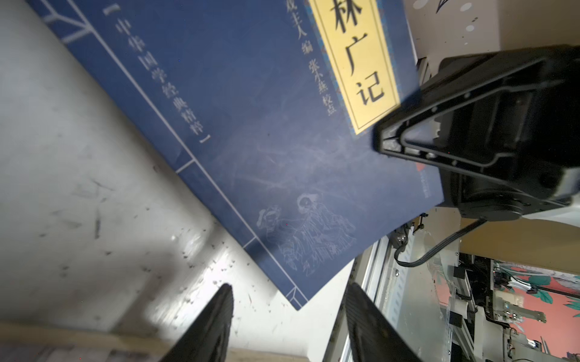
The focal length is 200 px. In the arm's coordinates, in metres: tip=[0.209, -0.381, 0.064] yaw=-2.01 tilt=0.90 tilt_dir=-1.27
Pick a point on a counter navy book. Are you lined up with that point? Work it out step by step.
Counter navy book: at (256, 88)
Going straight down, the gripper lands at: (234, 268)
Gap right in the image: about -0.016 m (measured in the arm's xy plane; from this camera angle, the point appears right of the landing spot)
Gap up in the image: about 0.089 m
Image right, in the arm's axes = (cos(yaw), sin(yaw)) = (cos(-2.01), sin(-2.01)) = (-0.425, -0.905)
Image up, in the arm's axes = (-sin(yaw), cos(yaw)) = (0.905, -0.425)
Move = gap right * image right + gap up * image up = -0.016 * (-0.425, -0.905) + 0.089 * (0.905, -0.425) = (0.087, -0.023) m
Goal = tip + move = (0.209, -0.381) + (0.087, -0.023) = (0.296, -0.404) m
Length of the move = sqrt(0.087^2 + (-0.023)^2) = 0.090 m
Lined up (within 0.02 m)? 0.090 >= 0.02, so no
